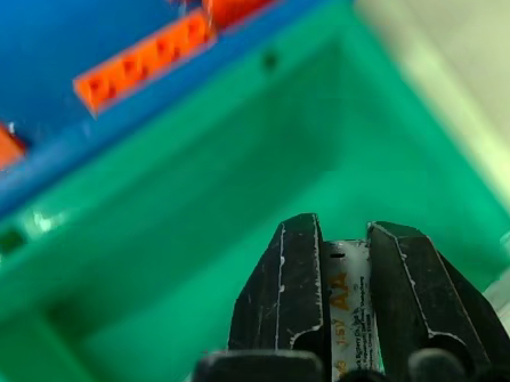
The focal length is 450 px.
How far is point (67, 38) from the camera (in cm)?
18.1
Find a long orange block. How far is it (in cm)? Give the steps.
Position in the image: (118, 76)
Edge pixels: (81, 98), (207, 20)
Apparent span = sqrt((207 - 81)^2 + (98 - 20)^2) = 148 px
Real span ≈ 5.9 cm
Distance from the camera = focal length * real span / apparent span = 450 * 5.9 / 148 = 17.9 cm
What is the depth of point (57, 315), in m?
0.156
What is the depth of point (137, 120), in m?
0.121
